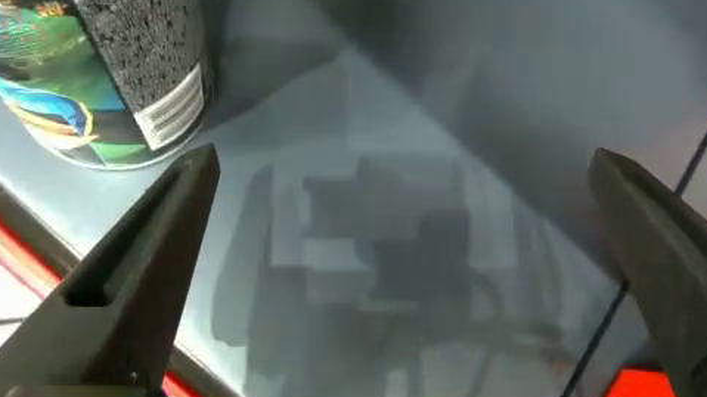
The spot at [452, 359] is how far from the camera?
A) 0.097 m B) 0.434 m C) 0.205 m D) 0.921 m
C
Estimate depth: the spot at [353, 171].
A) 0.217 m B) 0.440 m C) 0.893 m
A
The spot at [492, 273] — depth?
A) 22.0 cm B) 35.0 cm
A
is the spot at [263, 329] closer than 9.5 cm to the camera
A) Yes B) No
B
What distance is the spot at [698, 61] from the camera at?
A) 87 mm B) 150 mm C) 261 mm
C
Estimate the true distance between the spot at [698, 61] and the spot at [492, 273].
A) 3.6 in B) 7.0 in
B
